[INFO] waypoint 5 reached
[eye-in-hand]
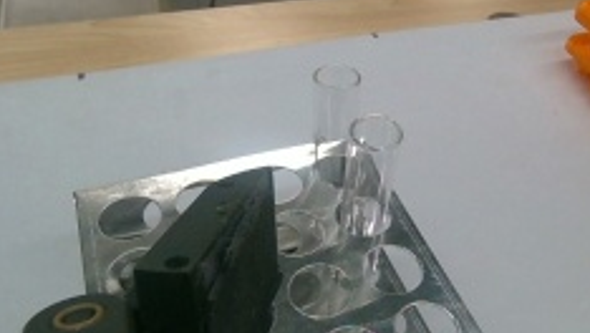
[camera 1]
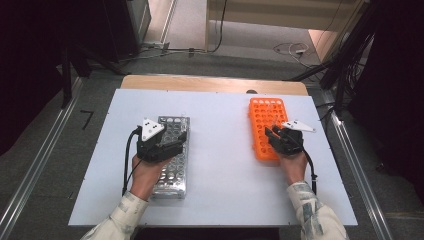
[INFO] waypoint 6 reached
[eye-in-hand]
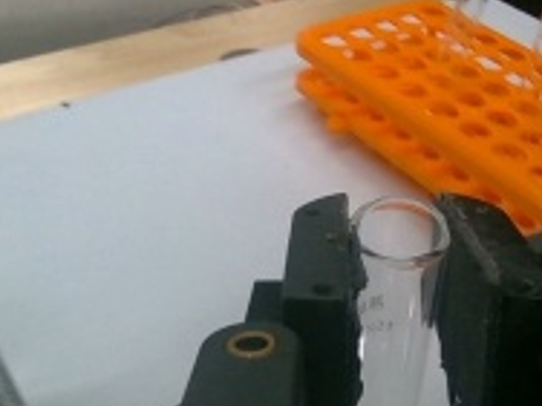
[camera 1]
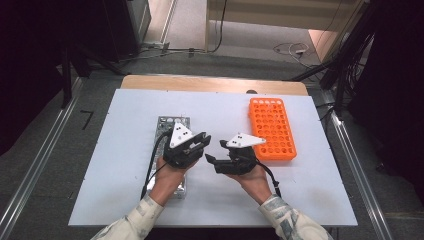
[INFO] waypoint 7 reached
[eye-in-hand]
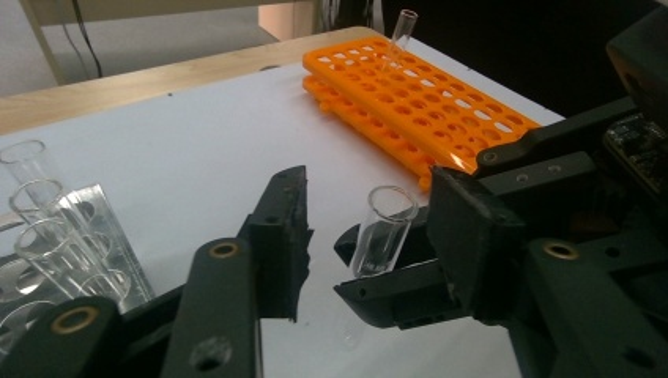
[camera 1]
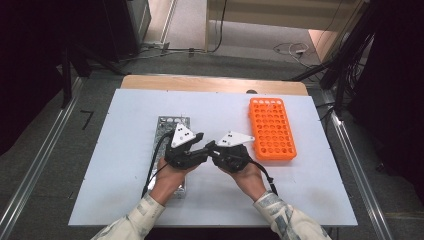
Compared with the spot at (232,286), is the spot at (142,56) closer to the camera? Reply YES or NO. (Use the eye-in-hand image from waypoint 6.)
NO
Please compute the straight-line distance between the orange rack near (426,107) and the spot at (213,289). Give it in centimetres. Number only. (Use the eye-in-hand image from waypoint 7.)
29.4
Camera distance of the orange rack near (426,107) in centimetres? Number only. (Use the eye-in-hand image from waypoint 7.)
31.9
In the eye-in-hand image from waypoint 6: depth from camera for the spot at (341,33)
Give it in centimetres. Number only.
39.1
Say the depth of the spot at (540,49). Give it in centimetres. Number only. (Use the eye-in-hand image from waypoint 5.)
40.6
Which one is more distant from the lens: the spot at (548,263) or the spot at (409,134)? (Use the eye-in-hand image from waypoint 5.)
spot at (409,134)
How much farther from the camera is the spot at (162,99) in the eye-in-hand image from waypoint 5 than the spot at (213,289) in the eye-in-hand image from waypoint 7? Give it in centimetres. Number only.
28.7
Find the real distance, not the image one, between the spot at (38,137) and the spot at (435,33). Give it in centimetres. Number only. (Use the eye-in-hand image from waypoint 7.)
120.2
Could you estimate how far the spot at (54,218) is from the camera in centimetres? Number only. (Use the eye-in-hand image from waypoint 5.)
27.9
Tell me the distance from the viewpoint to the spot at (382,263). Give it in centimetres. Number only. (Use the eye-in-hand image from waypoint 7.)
12.0
